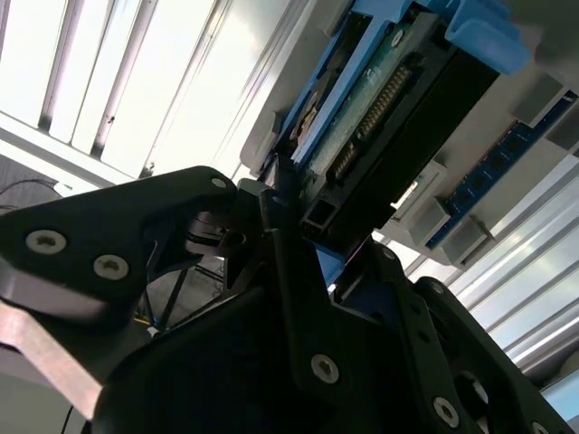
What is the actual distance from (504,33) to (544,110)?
0.596 feet

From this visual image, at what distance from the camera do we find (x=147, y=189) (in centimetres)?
9.1

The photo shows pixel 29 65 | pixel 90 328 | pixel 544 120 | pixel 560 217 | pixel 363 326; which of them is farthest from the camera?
pixel 560 217

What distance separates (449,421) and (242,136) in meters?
0.232

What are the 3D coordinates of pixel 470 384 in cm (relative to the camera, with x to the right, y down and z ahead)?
(4.8, 4.5, 9.4)

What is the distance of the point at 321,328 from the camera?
0.240 feet

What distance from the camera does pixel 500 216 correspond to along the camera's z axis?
287 millimetres

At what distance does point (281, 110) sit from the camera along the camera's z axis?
24.6 centimetres

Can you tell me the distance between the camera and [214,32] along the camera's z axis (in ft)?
0.760

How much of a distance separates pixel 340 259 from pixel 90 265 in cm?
7.2

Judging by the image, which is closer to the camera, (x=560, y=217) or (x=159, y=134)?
(x=159, y=134)

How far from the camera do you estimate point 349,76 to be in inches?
4.85

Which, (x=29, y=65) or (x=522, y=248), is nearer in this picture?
(x=29, y=65)

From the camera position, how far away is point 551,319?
0.355m

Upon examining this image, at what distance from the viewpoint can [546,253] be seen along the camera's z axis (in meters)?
0.313

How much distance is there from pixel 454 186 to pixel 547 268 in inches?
5.46

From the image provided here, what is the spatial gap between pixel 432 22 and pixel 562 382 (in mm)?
417

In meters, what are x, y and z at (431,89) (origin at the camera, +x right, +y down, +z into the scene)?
(0.036, -0.031, 0.089)

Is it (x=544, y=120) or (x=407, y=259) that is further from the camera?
(x=407, y=259)

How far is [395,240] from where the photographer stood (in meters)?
0.299

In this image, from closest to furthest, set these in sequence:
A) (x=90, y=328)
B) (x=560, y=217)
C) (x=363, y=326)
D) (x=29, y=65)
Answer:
1. (x=90, y=328)
2. (x=363, y=326)
3. (x=29, y=65)
4. (x=560, y=217)

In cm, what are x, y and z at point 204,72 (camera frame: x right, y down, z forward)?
(-5.7, -9.8, 24.5)

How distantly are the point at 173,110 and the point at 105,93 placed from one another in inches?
1.92
